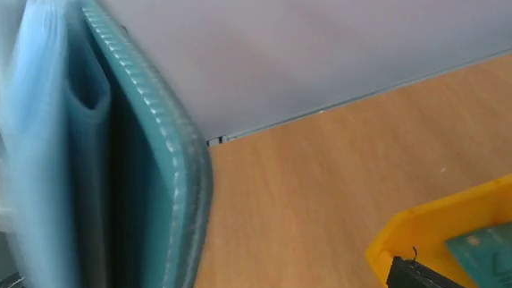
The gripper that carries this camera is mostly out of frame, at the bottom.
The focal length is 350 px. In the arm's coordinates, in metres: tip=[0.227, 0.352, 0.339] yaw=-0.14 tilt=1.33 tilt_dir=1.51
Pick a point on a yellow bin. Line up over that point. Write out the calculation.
Yellow bin: at (423, 228)
Going straight down, the gripper lands: below the picture
Gap right in the picture ≈ 0.134 m
Gap up in the picture ≈ 0.181 m
Picture right, in the arm's axes = (cos(yaw), sin(yaw)) = (cos(-0.14), sin(-0.14)) = (0.990, -0.140)
Picture up, in the arm's axes = (-sin(yaw), cos(yaw)) = (0.140, 0.990)
Move = gap right × picture right + gap up × picture up = 0.134 × (0.990, -0.140) + 0.181 × (0.140, 0.990) = (0.158, 0.160) m
Target = tip + move = (0.227, 0.352) + (0.158, 0.160) = (0.385, 0.512) m
Distance to move = √(0.158² + 0.160²) = 0.225 m
Lined up before the move (within 0.02 m)? 0.225 ≥ 0.02, so no
